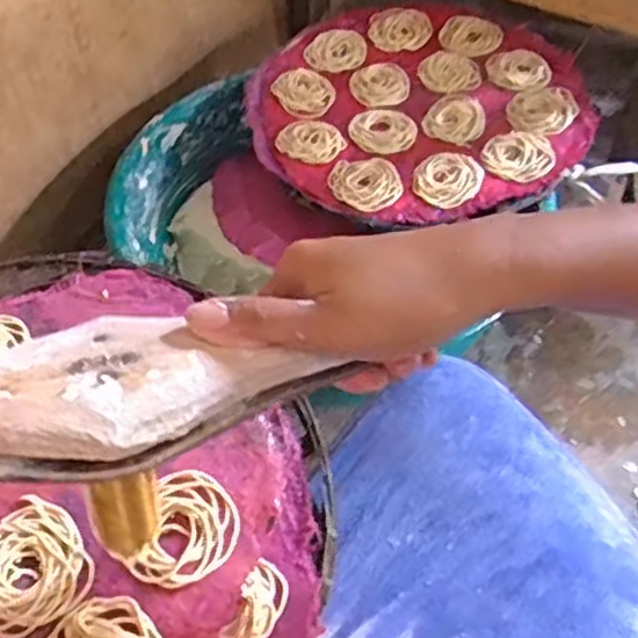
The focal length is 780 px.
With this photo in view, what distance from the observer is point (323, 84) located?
2.778 feet

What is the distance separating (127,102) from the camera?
35.17 inches

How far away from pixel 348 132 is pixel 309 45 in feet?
0.480

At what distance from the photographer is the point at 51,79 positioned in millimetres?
780

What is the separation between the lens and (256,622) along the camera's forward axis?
42.6cm

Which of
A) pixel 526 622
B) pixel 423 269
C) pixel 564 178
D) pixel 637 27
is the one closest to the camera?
pixel 423 269

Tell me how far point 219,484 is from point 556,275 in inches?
9.50

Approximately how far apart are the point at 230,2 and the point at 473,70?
12.86 inches

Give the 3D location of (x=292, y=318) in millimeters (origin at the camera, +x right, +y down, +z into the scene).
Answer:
(-11, -1, 317)

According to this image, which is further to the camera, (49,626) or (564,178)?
(564,178)

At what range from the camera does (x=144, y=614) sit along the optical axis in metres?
0.425

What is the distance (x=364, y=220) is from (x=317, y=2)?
450 millimetres

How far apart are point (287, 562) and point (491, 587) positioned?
0.130m

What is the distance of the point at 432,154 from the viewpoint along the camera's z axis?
0.777 meters

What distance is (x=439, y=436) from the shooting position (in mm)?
547

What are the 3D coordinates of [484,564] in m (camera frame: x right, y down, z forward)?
(0.101, 0.149, 0.495)

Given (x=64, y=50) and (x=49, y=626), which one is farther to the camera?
(x=64, y=50)

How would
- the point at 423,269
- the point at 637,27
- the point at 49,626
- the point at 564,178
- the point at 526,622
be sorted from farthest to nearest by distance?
the point at 637,27, the point at 564,178, the point at 526,622, the point at 49,626, the point at 423,269

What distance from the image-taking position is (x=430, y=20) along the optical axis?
2.940 feet

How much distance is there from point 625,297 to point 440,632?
24.3cm

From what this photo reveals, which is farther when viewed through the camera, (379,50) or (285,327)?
(379,50)

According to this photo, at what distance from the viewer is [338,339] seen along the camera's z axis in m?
0.321

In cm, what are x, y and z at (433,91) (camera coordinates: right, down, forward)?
(12.5, -25.1, 85.0)
